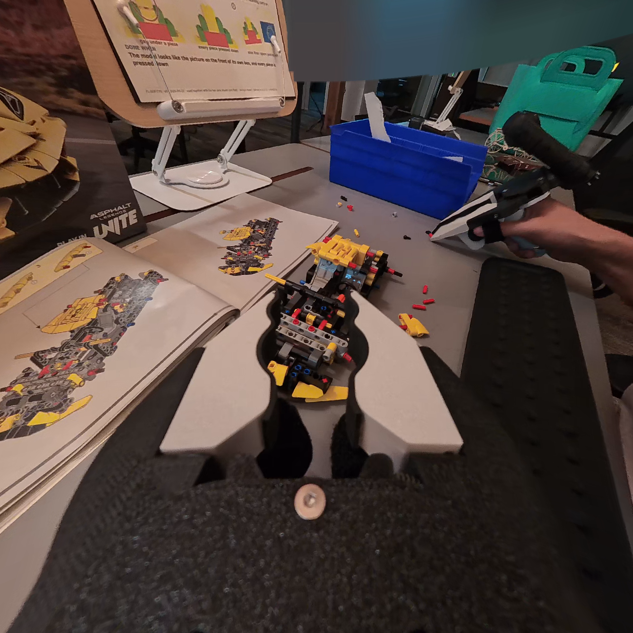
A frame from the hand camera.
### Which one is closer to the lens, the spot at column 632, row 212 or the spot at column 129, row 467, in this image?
the spot at column 129, row 467

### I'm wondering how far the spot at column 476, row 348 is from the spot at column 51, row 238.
about 45.4 centimetres

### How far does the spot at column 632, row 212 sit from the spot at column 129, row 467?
about 142.2 centimetres

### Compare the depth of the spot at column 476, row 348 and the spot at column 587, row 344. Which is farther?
the spot at column 587, row 344

